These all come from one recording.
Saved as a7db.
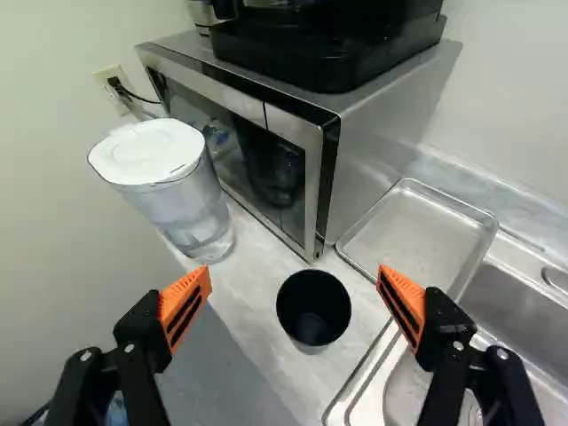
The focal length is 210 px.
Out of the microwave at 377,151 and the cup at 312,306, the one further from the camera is the cup.
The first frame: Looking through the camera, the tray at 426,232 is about 500 mm away.
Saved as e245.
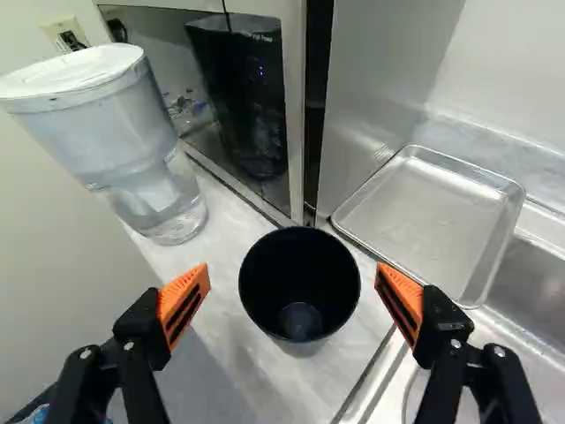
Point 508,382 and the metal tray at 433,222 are 347 mm apart.
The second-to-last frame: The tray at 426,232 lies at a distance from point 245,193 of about 434 mm.
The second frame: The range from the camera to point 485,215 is 384 mm.
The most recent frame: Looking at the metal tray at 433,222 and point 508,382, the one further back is the metal tray at 433,222.
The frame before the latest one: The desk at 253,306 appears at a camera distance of 424 mm.
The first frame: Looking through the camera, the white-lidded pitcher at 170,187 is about 287 mm away.
